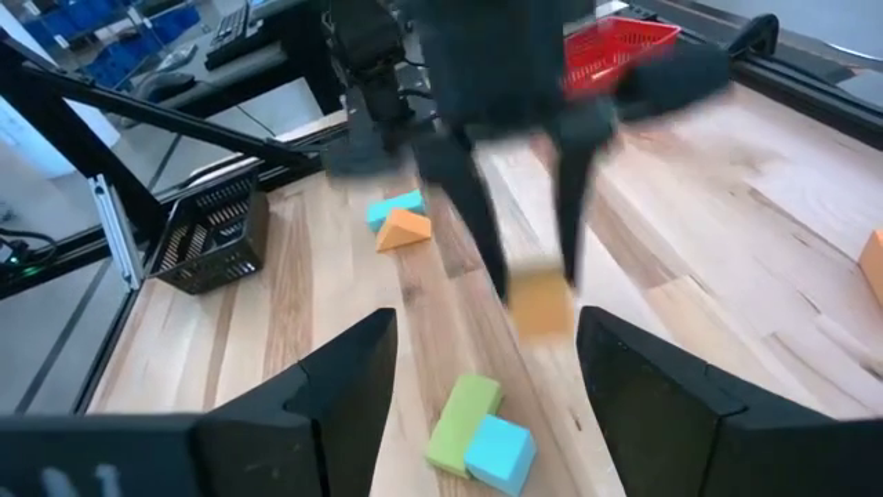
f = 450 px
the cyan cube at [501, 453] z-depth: 0.248m
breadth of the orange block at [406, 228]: 0.036m
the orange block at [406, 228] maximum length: 0.053m
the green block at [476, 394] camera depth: 0.292m
